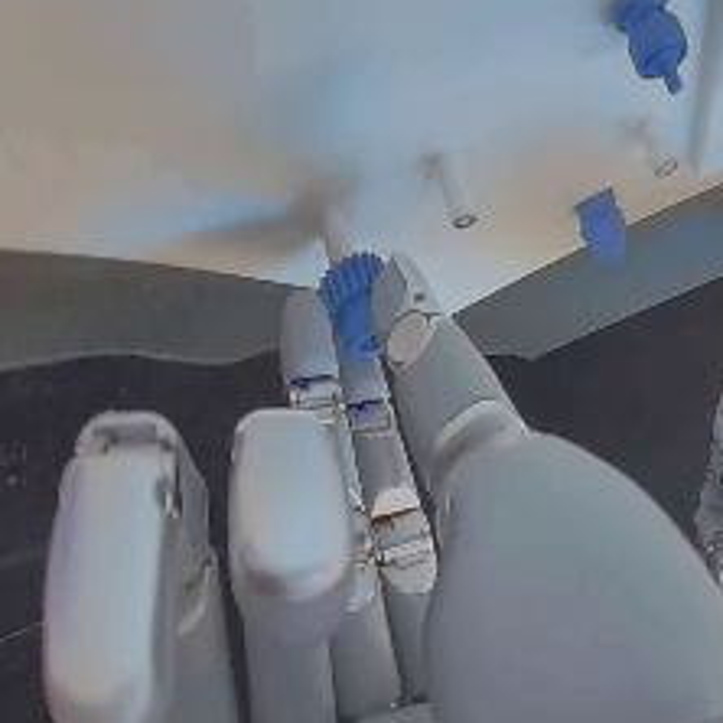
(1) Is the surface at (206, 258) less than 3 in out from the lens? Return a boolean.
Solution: False
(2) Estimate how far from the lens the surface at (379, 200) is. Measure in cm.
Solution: Looks like 15.1 cm.
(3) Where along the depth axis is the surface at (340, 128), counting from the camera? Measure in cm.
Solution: It's roughly 11.3 cm from the lens.
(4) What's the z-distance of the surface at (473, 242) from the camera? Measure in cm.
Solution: It's about 20.8 cm away.
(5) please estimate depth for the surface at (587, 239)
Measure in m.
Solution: It's roughly 0.190 m from the lens.
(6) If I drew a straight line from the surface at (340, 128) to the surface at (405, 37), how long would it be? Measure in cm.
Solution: Looks like 2.8 cm.
